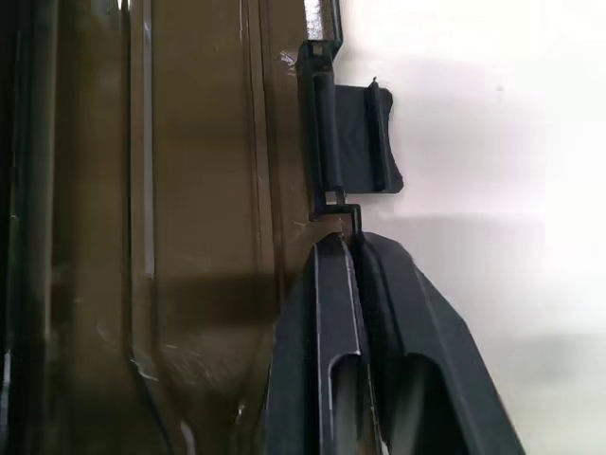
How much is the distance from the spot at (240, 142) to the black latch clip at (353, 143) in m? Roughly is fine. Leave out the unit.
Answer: 0.03
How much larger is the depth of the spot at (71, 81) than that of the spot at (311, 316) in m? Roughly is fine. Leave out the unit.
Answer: 0.03
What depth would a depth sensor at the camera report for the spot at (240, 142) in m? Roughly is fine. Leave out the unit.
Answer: 0.10
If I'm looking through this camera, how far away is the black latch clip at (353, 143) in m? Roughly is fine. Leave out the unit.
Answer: 0.11
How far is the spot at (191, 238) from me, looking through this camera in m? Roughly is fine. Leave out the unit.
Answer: 0.10
